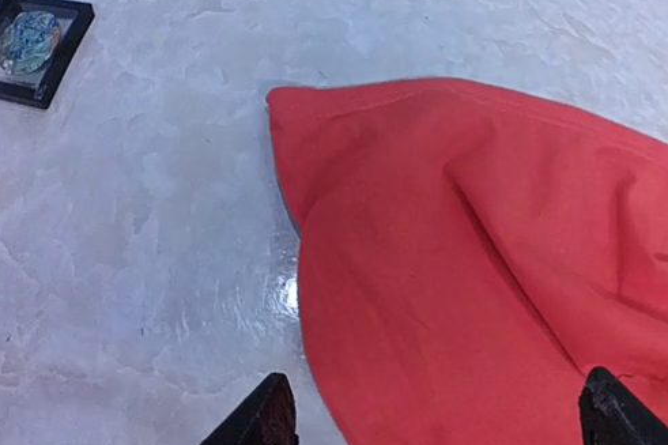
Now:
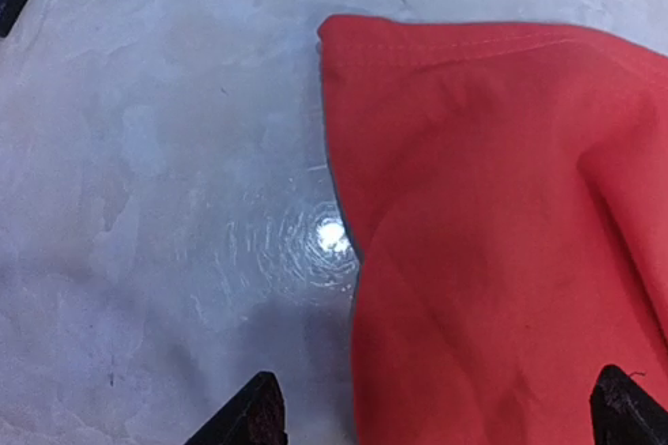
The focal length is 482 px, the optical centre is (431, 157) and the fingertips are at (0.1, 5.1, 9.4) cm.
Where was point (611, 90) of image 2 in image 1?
[464, 119]
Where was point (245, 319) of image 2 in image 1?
[229, 283]
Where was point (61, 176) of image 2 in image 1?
[101, 201]
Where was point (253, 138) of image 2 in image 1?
[229, 169]
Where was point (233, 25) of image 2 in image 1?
[210, 97]
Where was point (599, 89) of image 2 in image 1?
[454, 119]
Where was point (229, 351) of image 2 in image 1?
[220, 304]
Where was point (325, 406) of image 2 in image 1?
[283, 333]
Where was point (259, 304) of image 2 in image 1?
[238, 272]
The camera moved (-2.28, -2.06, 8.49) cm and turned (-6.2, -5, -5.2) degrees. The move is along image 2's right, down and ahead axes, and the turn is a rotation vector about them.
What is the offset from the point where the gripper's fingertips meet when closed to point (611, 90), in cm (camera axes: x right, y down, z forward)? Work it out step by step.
In image 1: (464, 119)
Lens distortion: too large to triangulate
Estimated depth ≈ 17.1 cm
Right of the camera ≈ 6.8 cm
Down from the camera ≈ -2.5 cm
Offset = (right, down, depth) - fingertips = (6.8, -2.5, 17.1) - (0.1, 5.1, 9.4) = (6.7, -7.6, 7.7) cm
Between the fingers? no
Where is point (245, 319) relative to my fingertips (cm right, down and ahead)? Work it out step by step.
In image 1: (229, 283)
Lens distortion: large, but it has little effect on this depth
Corrected for the turn = (229, 283) rotated by (6.2, 5, 5.2) degrees = (273, 210)
Parallax in y = 210 - 319 = -109 px
Pixels from centre = 210 - 157 = 53 px
Depth = (focal length × move down - pixels from centre × move ahead) / parallax = (482 × (-2.06) - 53 × 8.49) / (-109) = (-992.92 - 449.97) / (-109) = -1442.89 / (-109) = 13.2 cm
Right of the camera ≈ -5.6 cm
Down from the camera ≈ 4.9 cm
Offset = (right, down, depth) - fingertips = (-5.6, 4.9, 13.2) - (0.1, 5.1, 9.4) = (-5.7, -0.2, 3.8) cm
Between the fingers? no
